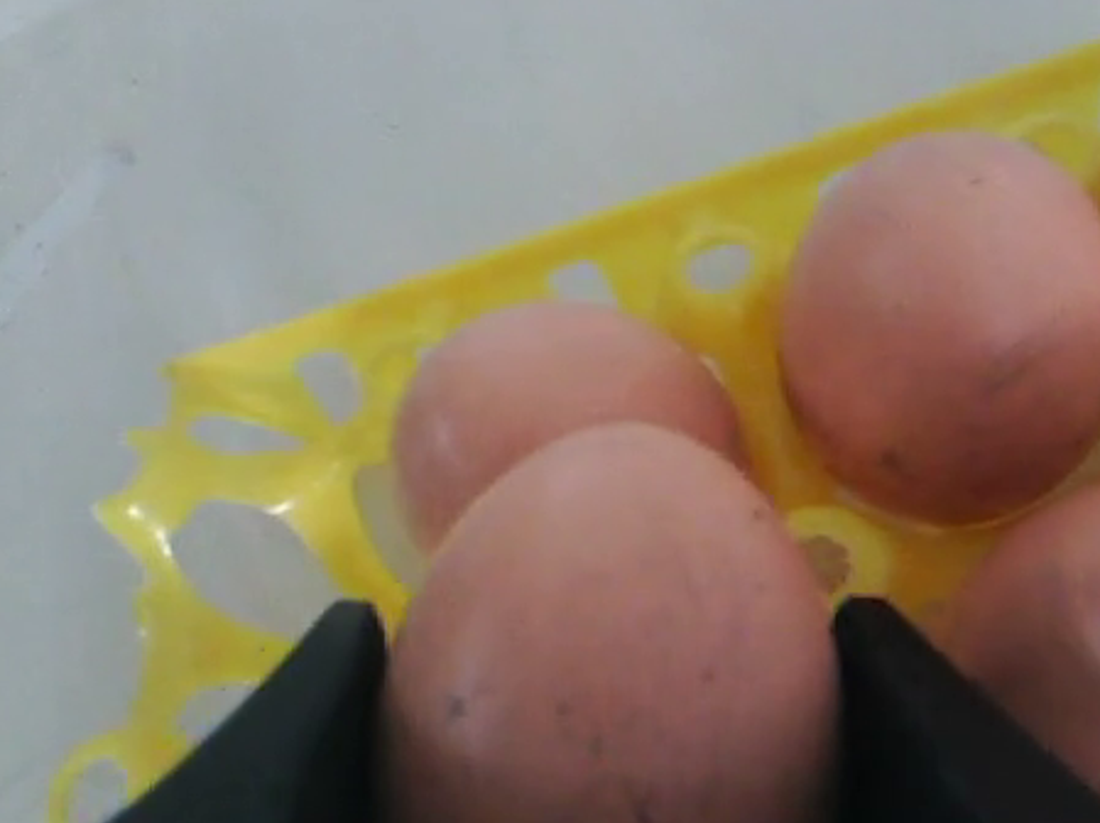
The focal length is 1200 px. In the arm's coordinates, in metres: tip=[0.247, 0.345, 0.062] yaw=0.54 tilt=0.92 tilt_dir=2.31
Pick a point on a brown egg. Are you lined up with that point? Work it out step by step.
Brown egg: pixel (613, 704)
Where the gripper would land if lowered straight down: (608, 685)
Gap right in the picture ~ 0.007 m
Gap up in the picture ~ -0.010 m
Picture right, in the arm's axes = (cos(yaw), sin(yaw)) = (cos(0.54), sin(0.54)) = (0.858, 0.514)
Picture up, in the arm's axes = (-sin(yaw), cos(yaw)) = (-0.514, 0.858)
Move = gap right * picture right + gap up * picture up = 0.007 * (0.858, 0.514) + (-0.010) * (-0.514, 0.858) = (0.011, -0.005) m
Target = tip + move = (0.247, 0.345) + (0.011, -0.005) = (0.258, 0.340) m
Distance to move = sqrt(0.011**2 + (-0.005)**2) = 0.012 m
Lined up (within 0.02 m)? 0.012 < 0.02, so yes
